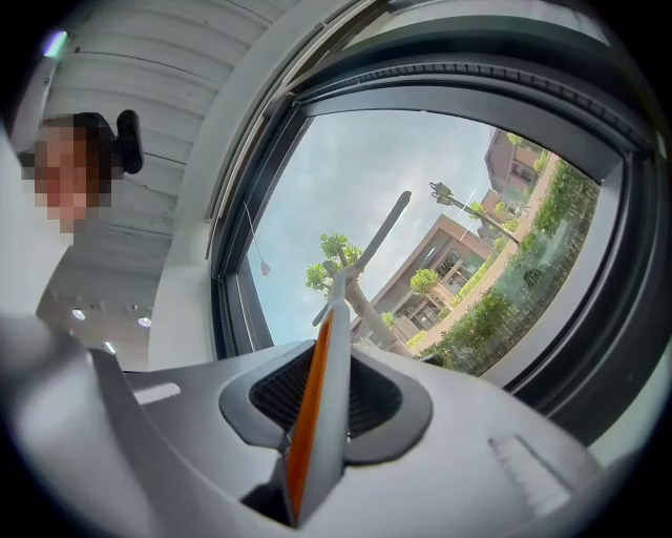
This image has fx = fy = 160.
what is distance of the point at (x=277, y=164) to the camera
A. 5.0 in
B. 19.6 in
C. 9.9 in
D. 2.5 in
B.
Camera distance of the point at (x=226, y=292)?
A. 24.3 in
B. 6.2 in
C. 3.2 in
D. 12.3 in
A.
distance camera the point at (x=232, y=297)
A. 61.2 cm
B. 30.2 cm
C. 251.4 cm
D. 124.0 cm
A.
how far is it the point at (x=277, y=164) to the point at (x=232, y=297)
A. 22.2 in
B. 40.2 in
A.
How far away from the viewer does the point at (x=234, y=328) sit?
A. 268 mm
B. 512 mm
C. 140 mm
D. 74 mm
B.
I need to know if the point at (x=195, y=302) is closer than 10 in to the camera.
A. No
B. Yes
A.
